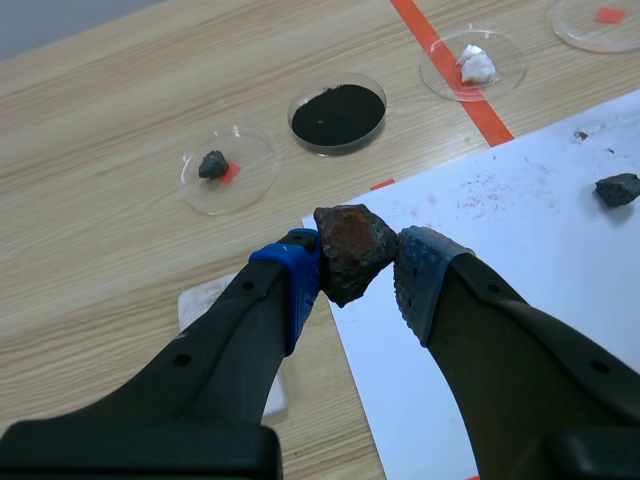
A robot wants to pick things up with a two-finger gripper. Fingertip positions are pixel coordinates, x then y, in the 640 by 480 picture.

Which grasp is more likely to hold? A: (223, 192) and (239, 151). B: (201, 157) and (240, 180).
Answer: B

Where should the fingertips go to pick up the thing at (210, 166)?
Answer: [[211, 191], [228, 150]]

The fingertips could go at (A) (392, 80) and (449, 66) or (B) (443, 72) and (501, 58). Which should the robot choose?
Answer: B

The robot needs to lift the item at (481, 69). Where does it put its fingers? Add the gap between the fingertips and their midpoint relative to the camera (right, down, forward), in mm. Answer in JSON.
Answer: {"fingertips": [[461, 41], [485, 99]], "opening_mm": 76, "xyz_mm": [133, -159, 347]}

